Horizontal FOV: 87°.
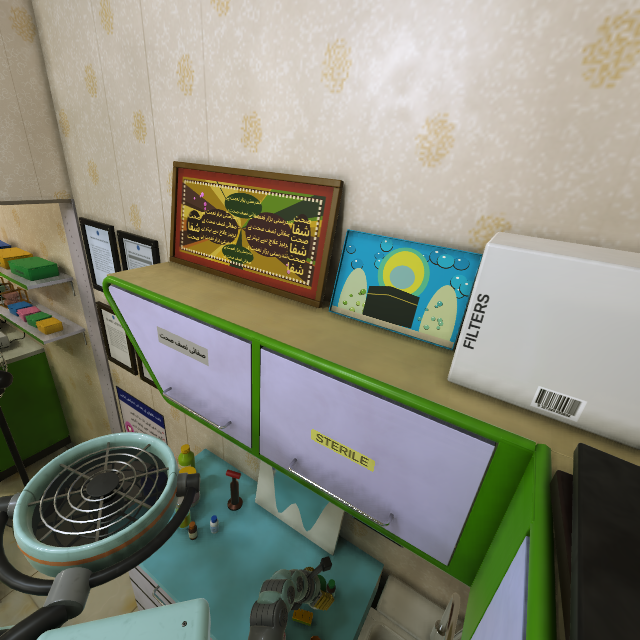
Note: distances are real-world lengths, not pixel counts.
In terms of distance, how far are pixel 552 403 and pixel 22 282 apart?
215.8 centimetres

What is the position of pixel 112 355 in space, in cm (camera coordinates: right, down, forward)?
(-110.6, 18.9, 180.0)

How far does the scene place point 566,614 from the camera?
0.300 meters

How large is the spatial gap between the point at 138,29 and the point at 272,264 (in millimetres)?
821

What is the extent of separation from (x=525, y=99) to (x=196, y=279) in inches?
35.73

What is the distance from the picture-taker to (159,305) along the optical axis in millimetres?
893

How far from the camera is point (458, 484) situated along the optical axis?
0.581 meters

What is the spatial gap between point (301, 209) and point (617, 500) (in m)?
0.807

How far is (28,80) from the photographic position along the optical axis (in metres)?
1.282

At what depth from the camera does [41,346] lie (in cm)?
235.5

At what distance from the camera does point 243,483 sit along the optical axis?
145.6 centimetres

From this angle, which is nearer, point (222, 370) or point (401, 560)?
point (222, 370)

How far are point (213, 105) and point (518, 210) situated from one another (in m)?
0.849

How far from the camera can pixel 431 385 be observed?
0.626 m

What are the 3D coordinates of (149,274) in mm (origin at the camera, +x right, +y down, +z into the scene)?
(-529, -141, 1047)

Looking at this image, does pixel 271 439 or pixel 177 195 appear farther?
pixel 177 195

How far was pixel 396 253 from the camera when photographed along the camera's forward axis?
0.799 meters

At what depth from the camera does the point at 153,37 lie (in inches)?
39.07

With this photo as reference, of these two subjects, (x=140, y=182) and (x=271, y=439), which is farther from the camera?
(x=140, y=182)

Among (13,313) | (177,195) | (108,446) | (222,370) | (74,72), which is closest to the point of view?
(108,446)

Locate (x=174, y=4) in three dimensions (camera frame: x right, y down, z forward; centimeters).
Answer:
(-39.6, -85.9, 91.9)

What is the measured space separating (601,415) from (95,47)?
1708mm

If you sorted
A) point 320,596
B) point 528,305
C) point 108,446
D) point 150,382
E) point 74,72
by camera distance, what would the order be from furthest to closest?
point 150,382
point 74,72
point 320,596
point 108,446
point 528,305
